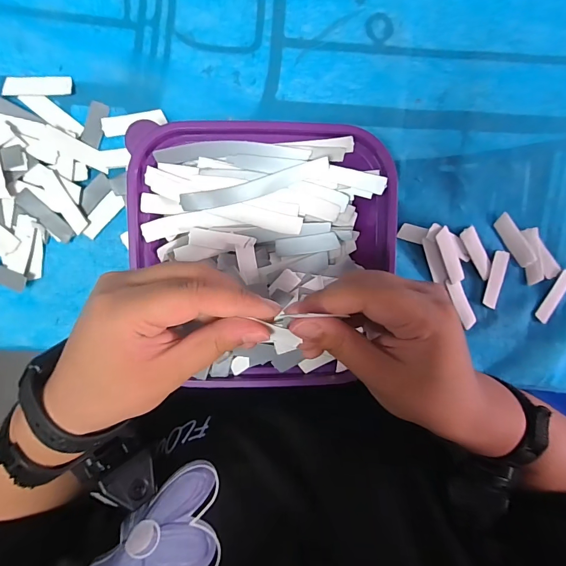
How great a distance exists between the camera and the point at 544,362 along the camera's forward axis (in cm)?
32.1

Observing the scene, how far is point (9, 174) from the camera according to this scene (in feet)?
0.878

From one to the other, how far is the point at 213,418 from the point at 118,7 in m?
0.314

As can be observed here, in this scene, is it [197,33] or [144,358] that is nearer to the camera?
[144,358]

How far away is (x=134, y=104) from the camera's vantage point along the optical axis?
0.275 metres

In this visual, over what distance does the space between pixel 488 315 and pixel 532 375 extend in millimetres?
69

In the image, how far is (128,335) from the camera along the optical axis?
162 millimetres

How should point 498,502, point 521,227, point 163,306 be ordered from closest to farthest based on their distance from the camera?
point 163,306 → point 498,502 → point 521,227

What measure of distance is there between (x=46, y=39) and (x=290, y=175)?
204 millimetres

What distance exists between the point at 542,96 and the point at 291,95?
0.200m

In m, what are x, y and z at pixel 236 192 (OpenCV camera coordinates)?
(-0.032, -0.063, 0.256)

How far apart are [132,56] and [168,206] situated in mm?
119

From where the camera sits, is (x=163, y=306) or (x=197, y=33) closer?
(x=163, y=306)

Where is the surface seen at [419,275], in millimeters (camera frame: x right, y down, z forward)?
(113, -6, 303)

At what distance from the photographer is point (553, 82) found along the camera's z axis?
29.0 cm

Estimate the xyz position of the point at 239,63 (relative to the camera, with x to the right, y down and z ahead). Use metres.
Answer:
(-0.033, -0.166, 0.277)

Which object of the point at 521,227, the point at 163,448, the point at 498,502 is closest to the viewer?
the point at 498,502

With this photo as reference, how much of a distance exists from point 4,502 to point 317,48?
39.5 centimetres

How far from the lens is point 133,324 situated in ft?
0.528

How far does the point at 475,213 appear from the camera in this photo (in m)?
0.300

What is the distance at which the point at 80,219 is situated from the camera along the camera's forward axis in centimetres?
28.0

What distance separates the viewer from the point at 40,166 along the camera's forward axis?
0.271 metres
